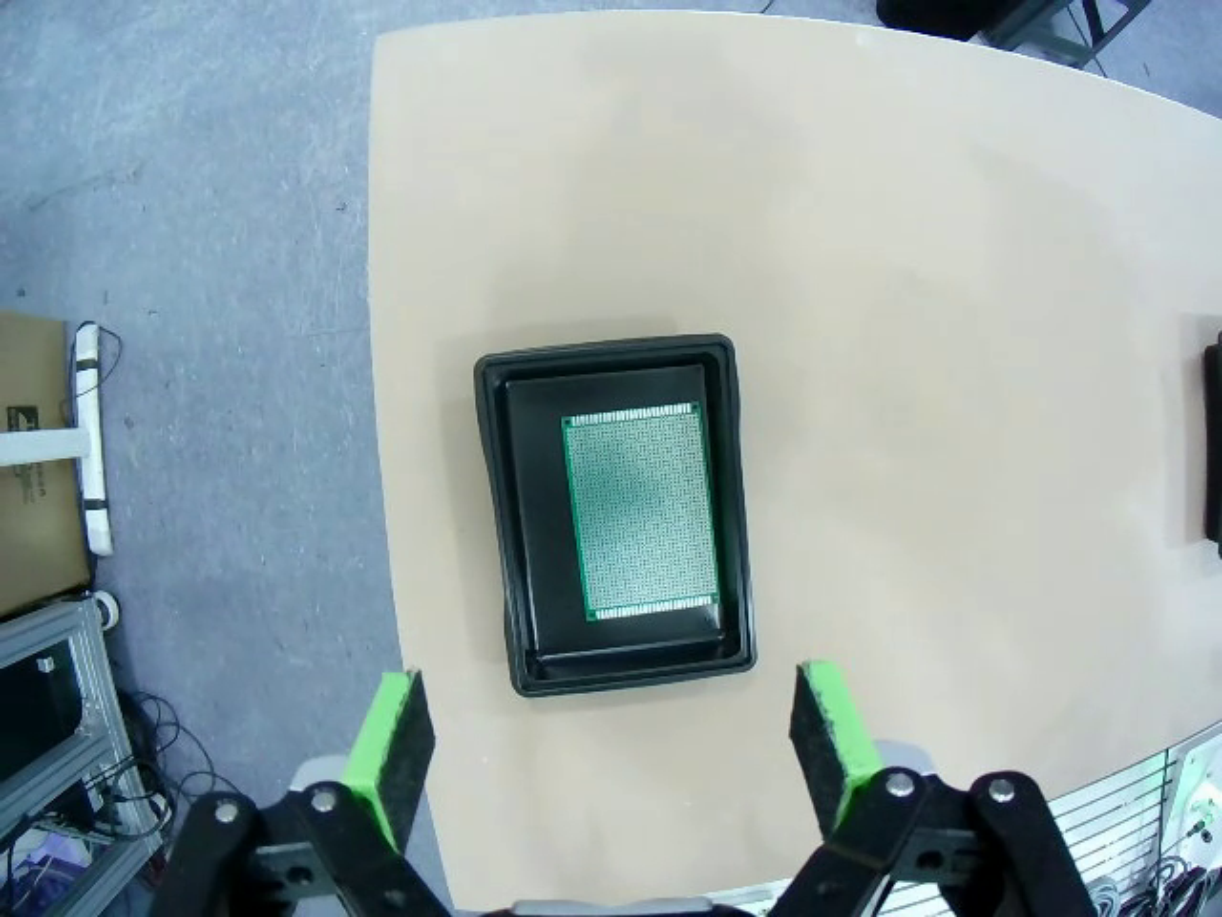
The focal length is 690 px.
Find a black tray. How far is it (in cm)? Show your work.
Position in the image: (531, 392)
Opposite edges: (601, 343), (639, 685)
Span in pixels = √((639 − 601)² + (685 − 343)²) = 344 px
True span ≈ 19.0 cm
Distance = focal length × true span / span in pixels = 690 × 19.0 / 344 = 38.1 cm
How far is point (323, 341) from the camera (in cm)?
122.4
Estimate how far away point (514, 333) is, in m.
0.384
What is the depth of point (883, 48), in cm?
38.8
